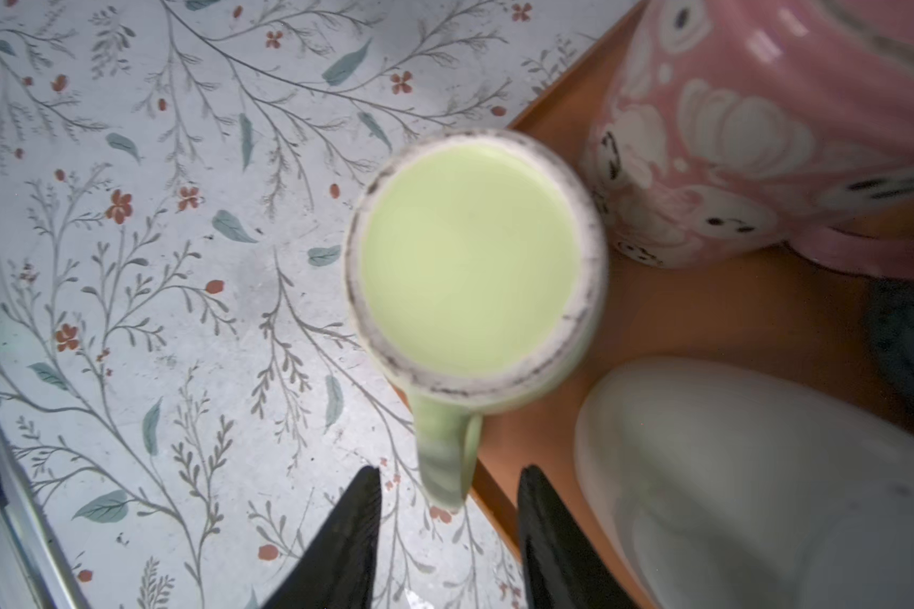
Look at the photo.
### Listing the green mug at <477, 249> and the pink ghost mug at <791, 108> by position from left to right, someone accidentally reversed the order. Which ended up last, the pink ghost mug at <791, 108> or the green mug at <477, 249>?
The green mug.

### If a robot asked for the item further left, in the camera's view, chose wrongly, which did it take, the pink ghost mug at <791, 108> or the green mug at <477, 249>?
The pink ghost mug.

